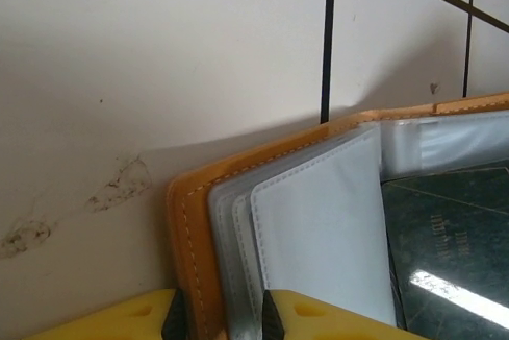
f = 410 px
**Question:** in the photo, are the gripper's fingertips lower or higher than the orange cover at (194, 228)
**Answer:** Lower

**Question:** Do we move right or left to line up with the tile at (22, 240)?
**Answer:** left

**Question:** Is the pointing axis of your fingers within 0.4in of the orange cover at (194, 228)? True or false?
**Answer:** False

